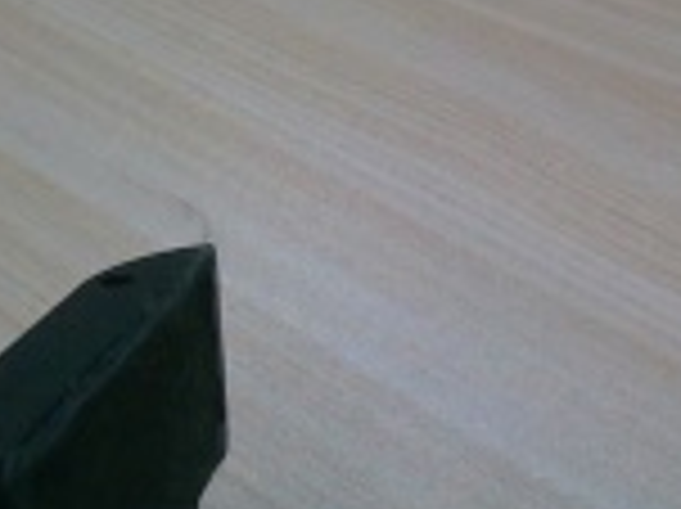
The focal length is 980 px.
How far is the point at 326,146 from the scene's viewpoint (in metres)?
0.18

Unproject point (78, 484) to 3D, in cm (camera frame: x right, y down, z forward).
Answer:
(-1.8, 1.6, 7.2)

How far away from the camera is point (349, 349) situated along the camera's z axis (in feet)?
0.49

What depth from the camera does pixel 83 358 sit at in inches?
3.02

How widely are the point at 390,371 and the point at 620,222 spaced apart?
46 mm

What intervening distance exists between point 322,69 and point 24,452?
134 millimetres

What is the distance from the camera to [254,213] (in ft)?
0.55

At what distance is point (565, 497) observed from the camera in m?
0.13

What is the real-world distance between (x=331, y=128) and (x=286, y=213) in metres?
0.02

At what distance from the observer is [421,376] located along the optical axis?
0.471ft

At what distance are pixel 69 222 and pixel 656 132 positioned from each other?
10.2cm

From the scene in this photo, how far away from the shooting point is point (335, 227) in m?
0.16

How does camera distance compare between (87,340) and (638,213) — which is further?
(638,213)

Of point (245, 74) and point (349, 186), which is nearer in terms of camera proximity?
point (349, 186)

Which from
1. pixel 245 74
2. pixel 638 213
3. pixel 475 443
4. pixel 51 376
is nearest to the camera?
pixel 51 376

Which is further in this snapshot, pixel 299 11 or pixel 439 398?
pixel 299 11

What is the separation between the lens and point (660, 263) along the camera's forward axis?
15.1cm

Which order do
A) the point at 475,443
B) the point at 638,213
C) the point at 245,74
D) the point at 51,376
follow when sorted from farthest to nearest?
the point at 245,74 > the point at 638,213 > the point at 475,443 > the point at 51,376

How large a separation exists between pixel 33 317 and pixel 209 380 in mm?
70

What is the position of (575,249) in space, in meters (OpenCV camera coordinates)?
(0.038, -0.001, 0.155)

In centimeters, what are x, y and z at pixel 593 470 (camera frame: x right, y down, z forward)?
(3.4, 2.9, 13.1)

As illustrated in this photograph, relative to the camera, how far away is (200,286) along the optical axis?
3.73 inches

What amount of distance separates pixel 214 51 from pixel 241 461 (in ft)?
0.30
